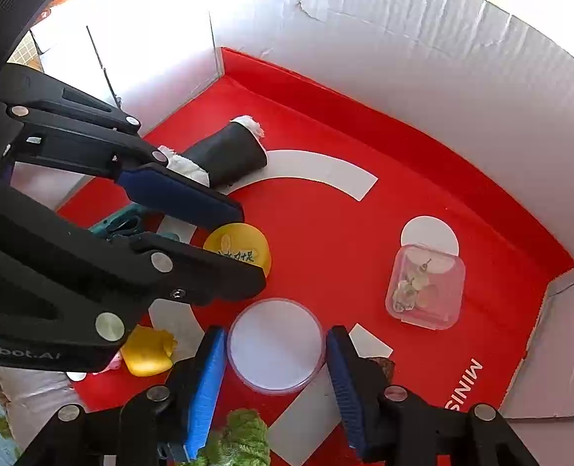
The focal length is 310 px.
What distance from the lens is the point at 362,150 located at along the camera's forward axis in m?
0.171

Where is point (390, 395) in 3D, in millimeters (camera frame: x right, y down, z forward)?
(28, 43, 71)

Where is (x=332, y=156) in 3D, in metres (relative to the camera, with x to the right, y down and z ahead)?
(0.026, -0.044, 0.170)

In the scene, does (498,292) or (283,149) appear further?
(283,149)

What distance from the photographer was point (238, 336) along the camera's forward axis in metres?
0.114

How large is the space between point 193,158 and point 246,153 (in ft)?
0.090

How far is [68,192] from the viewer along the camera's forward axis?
159 millimetres

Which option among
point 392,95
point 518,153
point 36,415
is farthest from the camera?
point 392,95

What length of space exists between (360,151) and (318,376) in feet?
0.403

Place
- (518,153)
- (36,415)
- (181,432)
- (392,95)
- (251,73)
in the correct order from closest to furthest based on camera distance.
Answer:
(181,432) < (36,415) < (518,153) < (392,95) < (251,73)

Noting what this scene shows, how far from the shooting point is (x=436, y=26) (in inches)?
4.50

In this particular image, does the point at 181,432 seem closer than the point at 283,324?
Yes

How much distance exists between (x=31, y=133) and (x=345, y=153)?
154mm

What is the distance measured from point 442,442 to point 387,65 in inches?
6.94

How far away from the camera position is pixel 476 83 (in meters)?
0.122

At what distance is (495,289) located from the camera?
0.125 metres

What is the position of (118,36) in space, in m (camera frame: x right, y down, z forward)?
(-0.095, -0.117, 0.132)

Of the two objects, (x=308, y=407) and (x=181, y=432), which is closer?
(x=181, y=432)

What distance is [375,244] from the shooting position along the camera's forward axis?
0.467 ft

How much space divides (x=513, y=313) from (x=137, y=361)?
17.4 cm

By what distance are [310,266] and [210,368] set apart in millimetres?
68

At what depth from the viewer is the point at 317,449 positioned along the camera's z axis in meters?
0.099

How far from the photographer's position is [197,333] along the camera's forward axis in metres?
0.124
